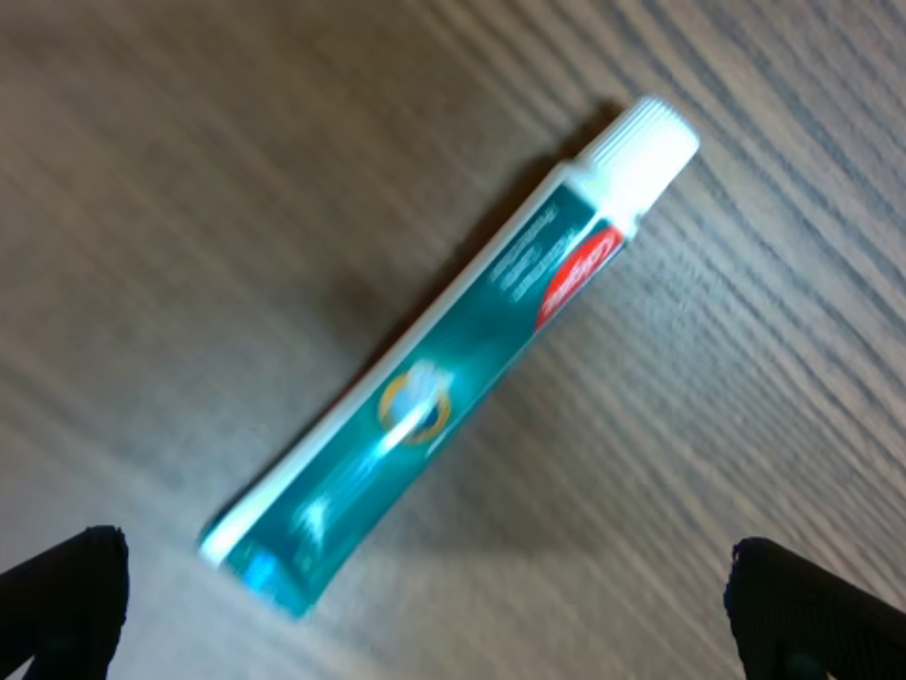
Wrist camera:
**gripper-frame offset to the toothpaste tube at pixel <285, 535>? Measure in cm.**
3.5 left, 3.5 down, 4.1 forward

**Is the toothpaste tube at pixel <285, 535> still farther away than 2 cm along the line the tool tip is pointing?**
yes

